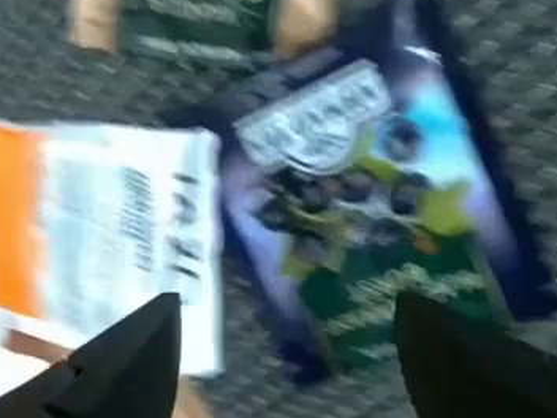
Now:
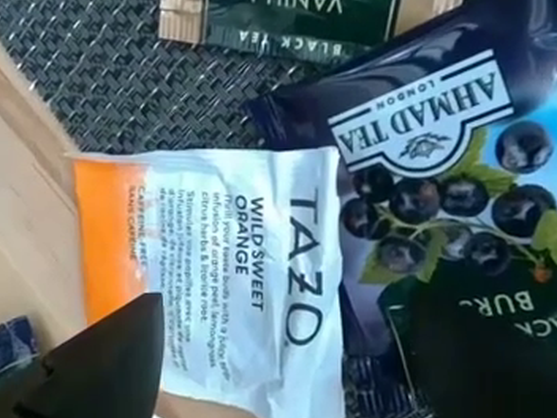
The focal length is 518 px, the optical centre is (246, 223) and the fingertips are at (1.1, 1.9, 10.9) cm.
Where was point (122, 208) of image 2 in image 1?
[26, 174]
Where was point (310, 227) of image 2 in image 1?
[193, 200]
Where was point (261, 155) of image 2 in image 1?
[151, 134]
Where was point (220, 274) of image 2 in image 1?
[110, 238]
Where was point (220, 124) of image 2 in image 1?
[125, 114]
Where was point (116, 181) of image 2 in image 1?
[21, 149]
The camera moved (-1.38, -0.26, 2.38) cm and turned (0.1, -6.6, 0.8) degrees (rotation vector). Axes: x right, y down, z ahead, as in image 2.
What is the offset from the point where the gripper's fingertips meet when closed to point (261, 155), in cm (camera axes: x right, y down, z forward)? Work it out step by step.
Match in image 1: (151, 134)
Lens distortion: small
With the camera's turn undone = (151, 134) rotated by (-0.1, 6.6, -0.8) degrees = (210, 137)
Shift in x = 210 - 261 = -51 px
Pixels from centre = 210 - 246 = -36 px
Depth = (focal length * move right - pixels from centre * move ahead) / shift = (518 * (-1.38) - (-36) * 2.38) / (-51) = (-714.84 - (-85.68)) / (-51) = -629.16 / (-51) = 12.3 cm
Right of the camera = (x - centre x) * depth / focal length = (261 - 246) * 12.3 / 518 = 0.4 cm
Down from the camera = (y - centre y) * depth / focal length = (155 - 223) * 12.3 / 518 = -1.6 cm
From the fingertips = (right, down, depth) - fingertips = (0.4, -1.6, 12.3) - (1.1, 1.9, 10.9) = (-0.7, -3.5, 1.4) cm
Between the fingers? no
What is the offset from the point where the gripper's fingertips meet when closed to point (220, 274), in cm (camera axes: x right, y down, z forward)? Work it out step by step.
Match in image 1: (110, 238)
Lens distortion: small
With the camera's turn undone = (110, 238) rotated by (-0.1, 6.6, -0.8) degrees = (172, 240)
Shift in x = 172 - 220 = -48 px
Pixels from centre = 172 - 246 = -74 px
Depth = (focal length * move right - pixels from centre * move ahead) / shift = (518 * (-1.38) - (-74) * 2.38) / (-48) = (-714.84 - (-176.12)) / (-48) = -538.72 / (-48) = 11.2 cm
Right of the camera = (x - centre x) * depth / focal length = (220 - 246) * 11.2 / 518 = -0.6 cm
Down from the camera = (y - centre y) * depth / focal length = (274 - 223) * 11.2 / 518 = 1.1 cm
From the fingertips = (right, down, depth) - fingertips = (-0.6, 1.1, 11.2) - (1.1, 1.9, 10.9) = (-1.7, -0.8, 0.3) cm
Between the fingers? maybe
